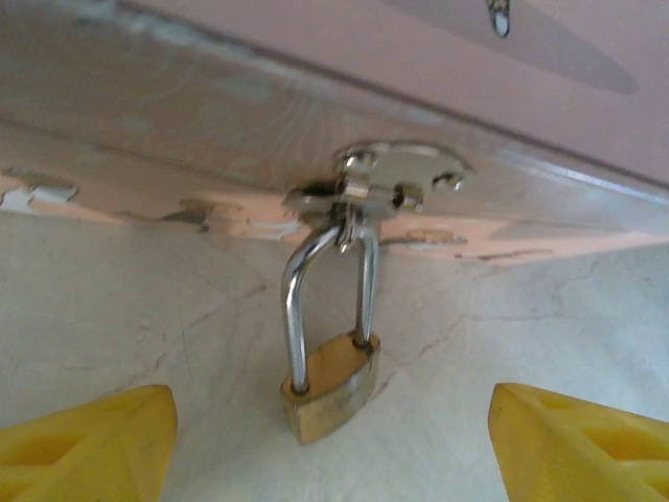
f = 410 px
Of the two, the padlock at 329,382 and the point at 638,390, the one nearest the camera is the padlock at 329,382.
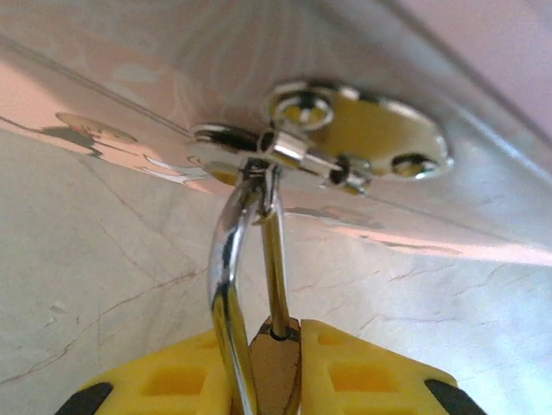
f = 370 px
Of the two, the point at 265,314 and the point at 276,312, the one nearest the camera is the point at 276,312.
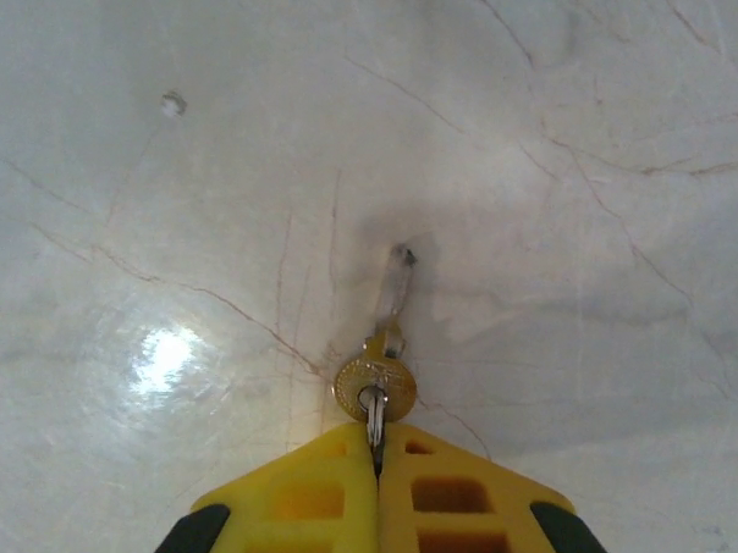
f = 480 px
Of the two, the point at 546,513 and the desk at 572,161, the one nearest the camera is the point at 546,513.
